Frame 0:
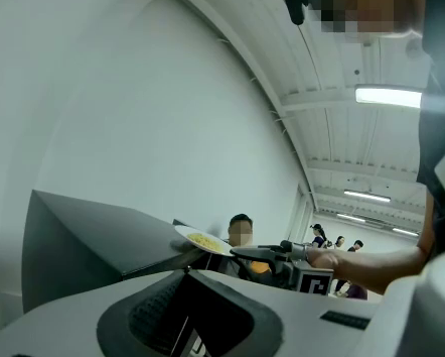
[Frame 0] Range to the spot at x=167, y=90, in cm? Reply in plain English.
The range from the camera to the spot at x=167, y=90 is 87.3 cm.
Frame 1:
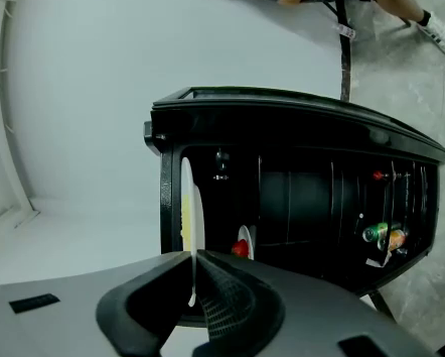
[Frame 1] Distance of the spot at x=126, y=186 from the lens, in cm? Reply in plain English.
In camera coordinates, the spot at x=126, y=186 has a depth of 87.8 cm.
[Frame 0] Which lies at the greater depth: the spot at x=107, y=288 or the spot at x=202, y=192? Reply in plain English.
Between the spot at x=107, y=288 and the spot at x=202, y=192, the greater distance from the camera belongs to the spot at x=202, y=192.
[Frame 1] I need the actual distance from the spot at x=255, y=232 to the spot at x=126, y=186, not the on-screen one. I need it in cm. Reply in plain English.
The spot at x=255, y=232 and the spot at x=126, y=186 are 89.9 cm apart.
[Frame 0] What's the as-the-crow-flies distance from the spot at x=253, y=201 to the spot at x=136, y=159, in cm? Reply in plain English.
The distance separating the spot at x=253, y=201 and the spot at x=136, y=159 is roughly 148.6 cm.
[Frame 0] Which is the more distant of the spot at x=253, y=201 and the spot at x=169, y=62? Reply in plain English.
As for the spot at x=253, y=201 and the spot at x=169, y=62, the farther away is the spot at x=253, y=201.
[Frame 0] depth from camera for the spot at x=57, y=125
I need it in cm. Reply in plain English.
Seen from the camera, the spot at x=57, y=125 lies at a depth of 41.3 cm.
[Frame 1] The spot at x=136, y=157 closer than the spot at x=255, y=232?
No.
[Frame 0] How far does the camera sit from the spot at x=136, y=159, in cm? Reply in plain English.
The spot at x=136, y=159 is at a depth of 74.9 cm.
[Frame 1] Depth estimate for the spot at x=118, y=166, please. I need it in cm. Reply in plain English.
The camera is separated from the spot at x=118, y=166 by 82.1 cm.
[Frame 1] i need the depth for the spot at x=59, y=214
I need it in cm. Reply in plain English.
The spot at x=59, y=214 is at a depth of 89.9 cm.
